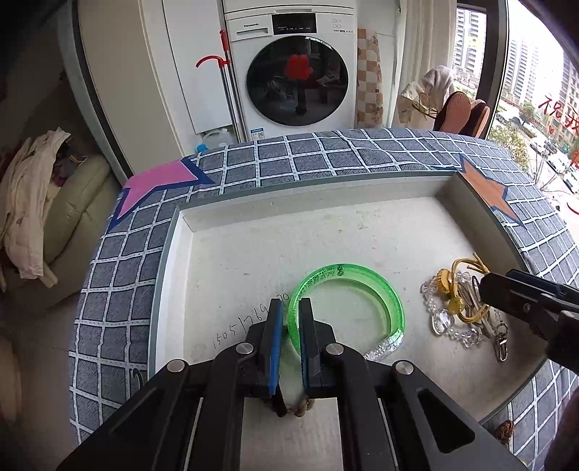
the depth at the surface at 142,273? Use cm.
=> Looks like 18.2 cm.
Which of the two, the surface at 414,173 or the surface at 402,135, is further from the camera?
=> That's the surface at 402,135.
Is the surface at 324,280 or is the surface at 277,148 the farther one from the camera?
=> That's the surface at 277,148.
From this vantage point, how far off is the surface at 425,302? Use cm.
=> The camera is 14.2 cm from the surface at 425,302.
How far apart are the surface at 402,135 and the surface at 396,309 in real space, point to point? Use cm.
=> My estimate is 30.5 cm.
